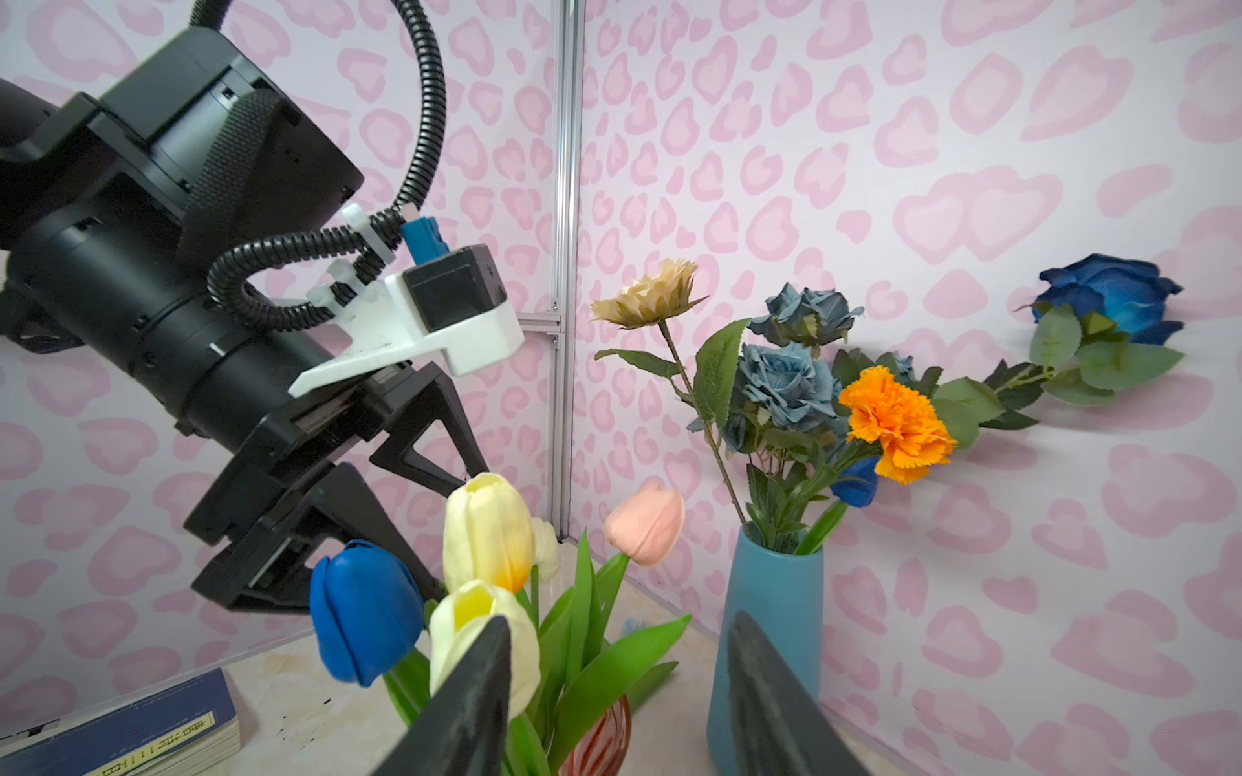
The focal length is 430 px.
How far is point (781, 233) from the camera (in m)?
0.534
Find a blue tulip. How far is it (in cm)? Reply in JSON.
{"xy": [364, 593], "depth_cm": 15.1}
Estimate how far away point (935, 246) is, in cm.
41.9
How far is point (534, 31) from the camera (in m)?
0.747
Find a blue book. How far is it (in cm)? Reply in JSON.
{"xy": [140, 734], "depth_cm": 40.0}
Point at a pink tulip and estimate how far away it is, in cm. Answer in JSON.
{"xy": [644, 524], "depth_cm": 22.6}
